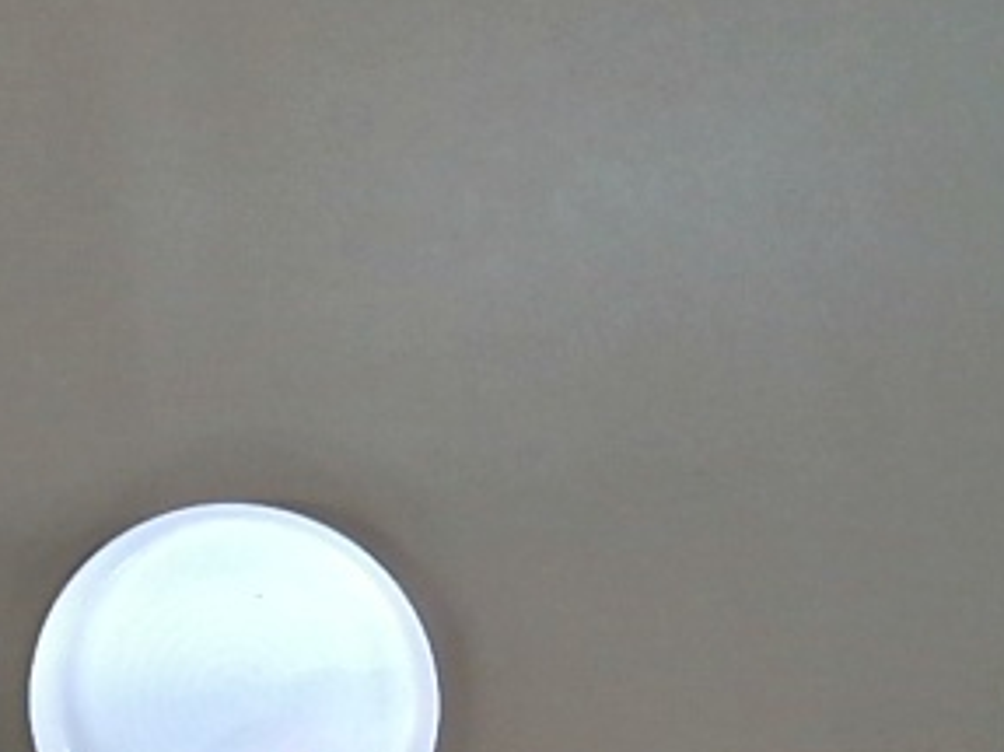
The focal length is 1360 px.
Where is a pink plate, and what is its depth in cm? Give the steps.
Position in the image: (218, 620)
Edge pixels: (29, 704), (439, 704)
Span in pixels = 439 - 29 = 410 px
Actual span ≈ 18.6 cm
Distance from the camera = focal length × actual span / span in pixels = 1360 × 18.6 / 410 = 61.7 cm
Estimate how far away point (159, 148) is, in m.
0.595
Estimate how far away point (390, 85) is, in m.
0.587
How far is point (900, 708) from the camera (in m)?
0.617
